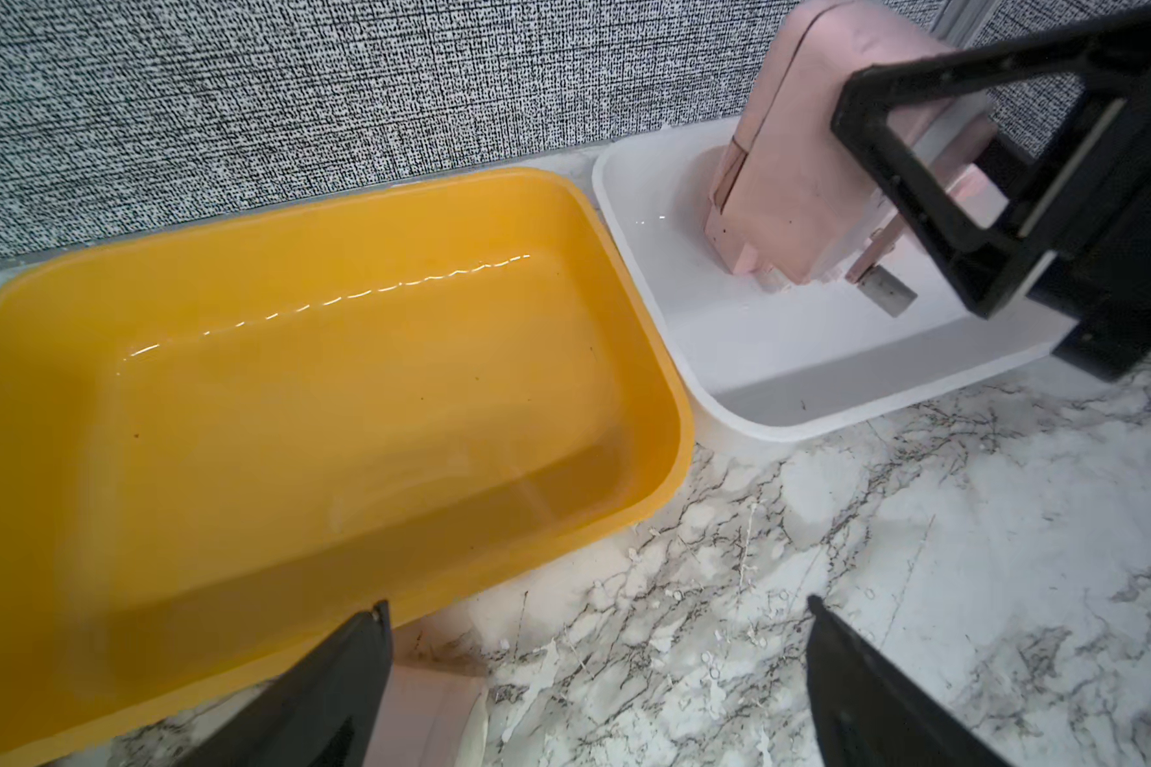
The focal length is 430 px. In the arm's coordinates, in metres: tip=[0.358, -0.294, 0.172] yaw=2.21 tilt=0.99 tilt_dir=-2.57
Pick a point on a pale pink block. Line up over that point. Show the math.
Pale pink block: at (421, 709)
Spot straight below the gripper: (558, 643)
Gap right in the image: about -0.053 m
Gap up in the image: about -0.021 m
Image right, in the arm's axes = (cos(yaw), sin(yaw)) = (cos(2.21), sin(2.21)) = (-0.597, 0.803)
Image up, in the arm's axes = (-sin(yaw), cos(yaw)) = (-0.803, -0.597)
Move = gap right * image right + gap up * image up = -0.053 * (-0.597, 0.803) + (-0.021) * (-0.803, -0.597) = (0.049, -0.030) m
New position = tip + move = (0.358, -0.294) + (0.049, -0.030) = (0.407, -0.324) m
Distance to move = sqrt(0.049^2 + (-0.030)^2) = 0.057 m
Lined up already (within 0.02 m)? 0.057 >= 0.02, so no
